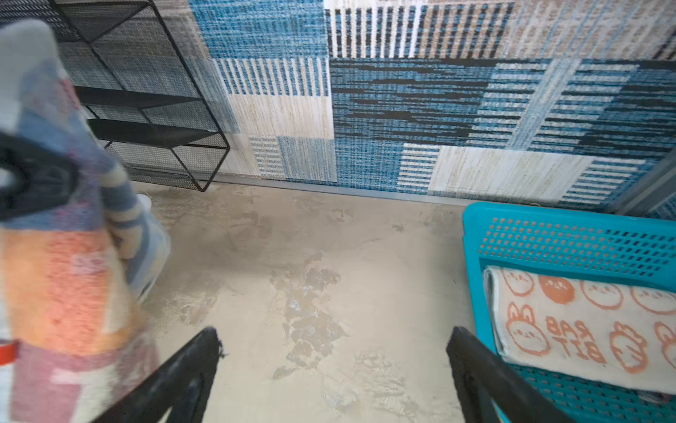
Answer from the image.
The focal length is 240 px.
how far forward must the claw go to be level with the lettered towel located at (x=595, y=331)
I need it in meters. 0.146 meters
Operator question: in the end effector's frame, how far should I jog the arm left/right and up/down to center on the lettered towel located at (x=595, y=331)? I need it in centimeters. Right: 34.6 centimeters; down: 18.8 centimeters
